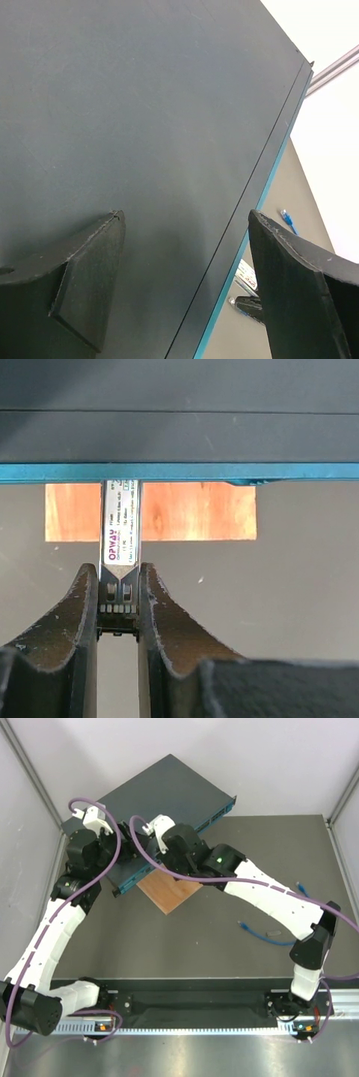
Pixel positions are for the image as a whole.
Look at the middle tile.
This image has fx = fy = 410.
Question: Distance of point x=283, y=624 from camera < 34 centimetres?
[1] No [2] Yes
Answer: [1] No

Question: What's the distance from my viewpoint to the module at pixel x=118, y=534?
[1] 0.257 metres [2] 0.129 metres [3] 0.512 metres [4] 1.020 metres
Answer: [2] 0.129 metres

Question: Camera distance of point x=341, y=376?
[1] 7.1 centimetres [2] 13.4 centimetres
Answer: [2] 13.4 centimetres

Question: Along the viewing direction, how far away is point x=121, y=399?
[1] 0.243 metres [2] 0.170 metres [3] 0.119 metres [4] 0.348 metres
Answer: [3] 0.119 metres

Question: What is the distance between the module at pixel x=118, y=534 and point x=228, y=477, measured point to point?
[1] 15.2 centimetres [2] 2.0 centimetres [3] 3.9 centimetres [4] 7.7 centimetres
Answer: [3] 3.9 centimetres

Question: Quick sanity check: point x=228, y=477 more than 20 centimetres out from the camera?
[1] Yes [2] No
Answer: [2] No

